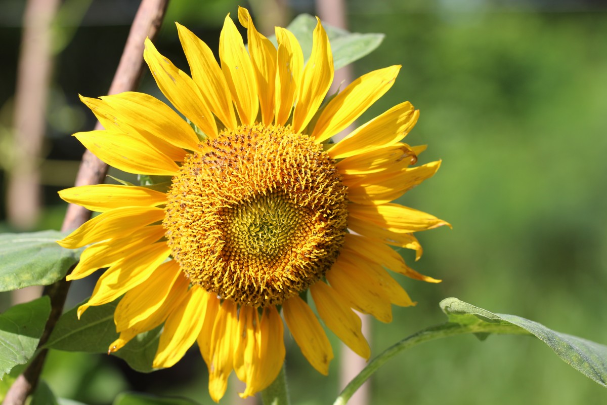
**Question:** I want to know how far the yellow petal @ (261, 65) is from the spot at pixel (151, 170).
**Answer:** Measured point to point, the yellow petal @ (261, 65) and the spot at pixel (151, 170) are 85mm apart.

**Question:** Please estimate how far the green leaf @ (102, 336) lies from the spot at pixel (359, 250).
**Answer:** Going straight from the green leaf @ (102, 336) to the spot at pixel (359, 250) covers 153mm.

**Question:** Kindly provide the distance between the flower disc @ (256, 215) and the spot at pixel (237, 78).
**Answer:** The real-world distance between the flower disc @ (256, 215) and the spot at pixel (237, 78) is approximately 82mm.

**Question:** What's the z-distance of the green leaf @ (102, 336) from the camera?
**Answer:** The green leaf @ (102, 336) sits 547mm from the camera.

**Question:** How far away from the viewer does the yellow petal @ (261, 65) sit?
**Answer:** Looking through the camera, the yellow petal @ (261, 65) is about 539mm away.

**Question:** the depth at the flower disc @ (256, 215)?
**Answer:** From the lens, the flower disc @ (256, 215) is about 566mm away.

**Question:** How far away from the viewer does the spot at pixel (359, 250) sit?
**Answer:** From where the picture was taken, the spot at pixel (359, 250) is about 568mm away.

